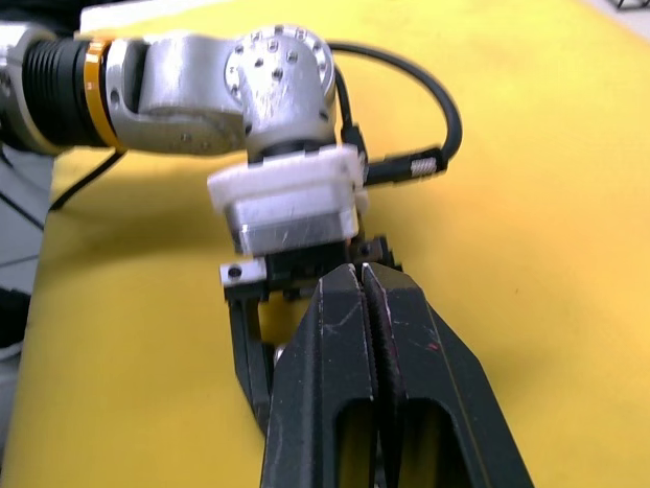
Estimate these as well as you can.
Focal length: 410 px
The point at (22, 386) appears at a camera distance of 20.2 centimetres.
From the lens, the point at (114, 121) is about 20.9 centimetres away.
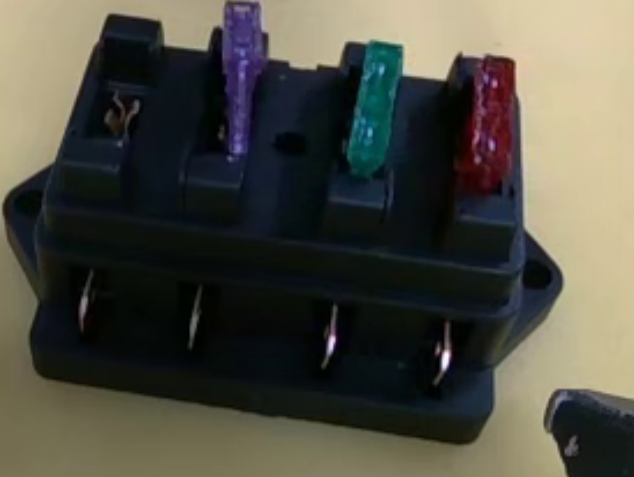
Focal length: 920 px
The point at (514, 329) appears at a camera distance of 13.3 centimetres.
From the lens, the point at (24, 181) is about 13.4 centimetres away.
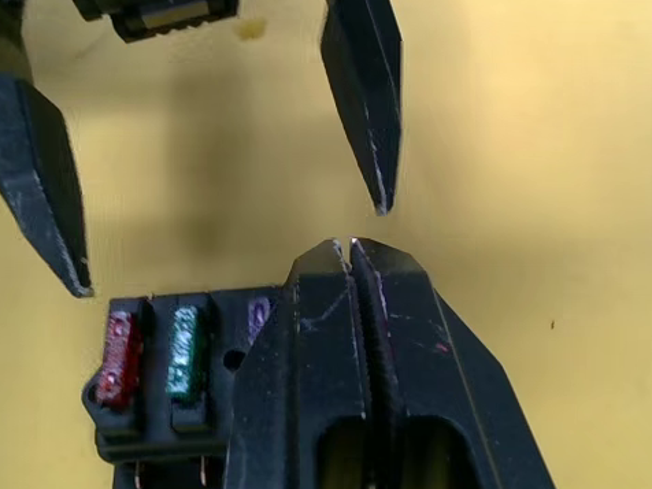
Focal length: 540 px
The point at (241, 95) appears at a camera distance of 19.0 centimetres.
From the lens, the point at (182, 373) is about 12.6 centimetres away.
